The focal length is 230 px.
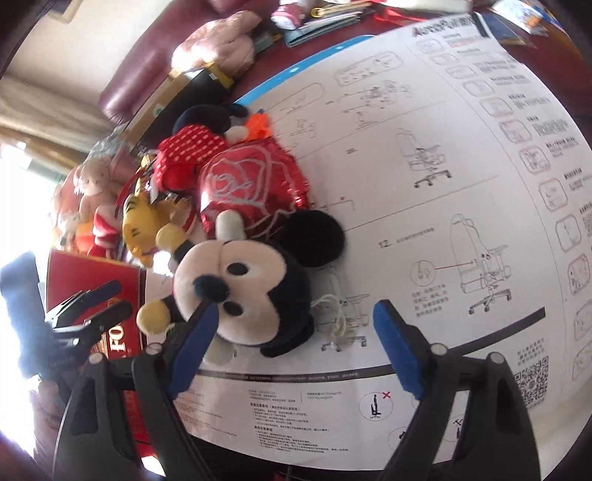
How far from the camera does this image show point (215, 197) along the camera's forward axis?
199 mm

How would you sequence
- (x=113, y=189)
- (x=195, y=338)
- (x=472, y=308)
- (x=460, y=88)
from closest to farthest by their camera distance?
(x=195, y=338) < (x=472, y=308) < (x=460, y=88) < (x=113, y=189)

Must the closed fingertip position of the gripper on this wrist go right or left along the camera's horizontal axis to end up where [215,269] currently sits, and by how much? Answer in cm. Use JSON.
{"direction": "left", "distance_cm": 5.7}

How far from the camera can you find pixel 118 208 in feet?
0.954

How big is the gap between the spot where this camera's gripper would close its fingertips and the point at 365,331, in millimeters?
77

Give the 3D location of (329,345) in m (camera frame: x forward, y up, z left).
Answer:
(0.181, -0.090, -0.028)

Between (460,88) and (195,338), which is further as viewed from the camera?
(460,88)

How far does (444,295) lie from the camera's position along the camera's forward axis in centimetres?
14.5

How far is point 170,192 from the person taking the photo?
0.267 meters

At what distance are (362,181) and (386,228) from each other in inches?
2.14

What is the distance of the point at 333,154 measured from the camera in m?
0.233

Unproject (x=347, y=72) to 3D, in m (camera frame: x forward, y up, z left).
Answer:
(0.259, 0.247, -0.073)

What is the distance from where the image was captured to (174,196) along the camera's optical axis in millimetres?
277

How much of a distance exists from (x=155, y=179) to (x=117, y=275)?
29.6 cm

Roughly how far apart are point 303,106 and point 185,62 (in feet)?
1.852

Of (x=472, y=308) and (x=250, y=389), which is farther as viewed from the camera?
(x=250, y=389)

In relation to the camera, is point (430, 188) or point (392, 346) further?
point (430, 188)

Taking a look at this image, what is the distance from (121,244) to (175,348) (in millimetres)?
713

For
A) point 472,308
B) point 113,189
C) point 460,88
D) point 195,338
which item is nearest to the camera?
point 195,338

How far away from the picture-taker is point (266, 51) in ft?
1.665

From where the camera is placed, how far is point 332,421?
0.156m

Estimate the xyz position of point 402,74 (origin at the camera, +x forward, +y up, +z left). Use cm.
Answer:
(21.2, 21.8, -13.7)

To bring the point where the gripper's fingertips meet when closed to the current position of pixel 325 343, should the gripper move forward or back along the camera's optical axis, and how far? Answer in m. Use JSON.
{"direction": "forward", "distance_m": 0.053}

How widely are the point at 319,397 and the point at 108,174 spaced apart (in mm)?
994

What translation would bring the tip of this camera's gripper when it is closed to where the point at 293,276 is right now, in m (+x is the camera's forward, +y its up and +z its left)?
(0.025, 0.013, 0.004)

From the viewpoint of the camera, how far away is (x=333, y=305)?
0.190 m

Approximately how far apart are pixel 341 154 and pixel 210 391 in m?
0.329
